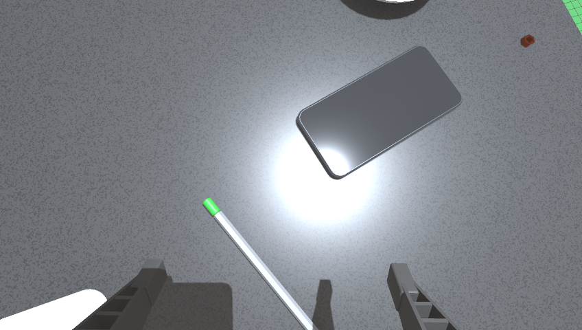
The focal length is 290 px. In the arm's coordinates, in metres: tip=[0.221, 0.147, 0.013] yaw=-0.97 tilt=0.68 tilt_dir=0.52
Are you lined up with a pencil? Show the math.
Pencil: pixel (259, 265)
Spot straight below the gripper: (276, 250)
Error right in the picture: about -0.012 m
Error up in the picture: about -0.011 m
Picture right, in the arm's axes = (cos(yaw), sin(yaw)) = (cos(-0.97), sin(-0.97)) = (0.565, -0.825)
Picture up, in the arm's axes = (-sin(yaw), cos(yaw)) = (0.825, 0.565)
Move = error right * picture right + error up * picture up = -0.012 * (0.565, -0.825) + (-0.011) * (0.825, 0.565) = (-0.016, 0.004) m
New position = tip + move = (0.221, 0.147) + (-0.016, 0.004) = (0.205, 0.151) m
Length of the move = sqrt((-0.016)^2 + 0.004^2) = 0.016 m
Lined up (within 0.02 m)? 0.016 < 0.02, so yes
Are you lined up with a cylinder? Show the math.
Cylinder: pixel (56, 313)
Spot straight below the gripper: (276, 250)
Error right in the picture: about -0.132 m
Error up in the picture: about -0.033 m
Picture right, in the arm's axes = (cos(yaw), sin(yaw)) = (cos(-0.97), sin(-0.97)) = (0.565, -0.825)
Picture up, in the arm's axes = (-sin(yaw), cos(yaw)) = (0.825, 0.565)
Move = error right * picture right + error up * picture up = -0.132 * (0.565, -0.825) + (-0.033) * (0.825, 0.565) = (-0.102, 0.090) m
New position = tip + move = (0.221, 0.147) + (-0.102, 0.090) = (0.119, 0.237) m
Length of the move = sqrt((-0.102)^2 + 0.090^2) = 0.136 m
Lined up (within 0.02 m)? 0.136 >= 0.02, so no
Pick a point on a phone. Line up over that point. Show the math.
Phone: pixel (378, 111)
Spot straight below the gripper: (276, 250)
Error right in the picture: about 0.086 m
Error up in the picture: about 0.120 m
Picture right, in the arm's axes = (cos(yaw), sin(yaw)) = (cos(-0.97), sin(-0.97)) = (0.565, -0.825)
Picture up, in the arm's axes = (-sin(yaw), cos(yaw)) = (0.825, 0.565)
Move = error right * picture right + error up * picture up = 0.086 * (0.565, -0.825) + 0.120 * (0.825, 0.565) = (0.148, -0.003) m
New position = tip + move = (0.221, 0.147) + (0.148, -0.003) = (0.369, 0.144) m
Length of the move = sqrt(0.148^2 + (-0.003)^2) = 0.148 m
Lined up to begin with (within 0.02 m)? 0.148 >= 0.02, so no
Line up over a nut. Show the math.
Nut: pixel (529, 42)
Spot straight below the gripper: (276, 250)
Error right in the picture: about 0.241 m
Error up in the picture: about 0.199 m
Picture right, in the arm's axes = (cos(yaw), sin(yaw)) = (cos(-0.97), sin(-0.97)) = (0.565, -0.825)
Picture up, in the arm's axes = (-sin(yaw), cos(yaw)) = (0.825, 0.565)
Move = error right * picture right + error up * picture up = 0.241 * (0.565, -0.825) + 0.199 * (0.825, 0.565) = (0.300, -0.086) m
New position = tip + move = (0.221, 0.147) + (0.300, -0.086) = (0.521, 0.061) m
Length of the move = sqrt(0.300^2 + (-0.086)^2) = 0.312 m
Lined up to begin with (within 0.02 m)? 0.312 >= 0.02, so no
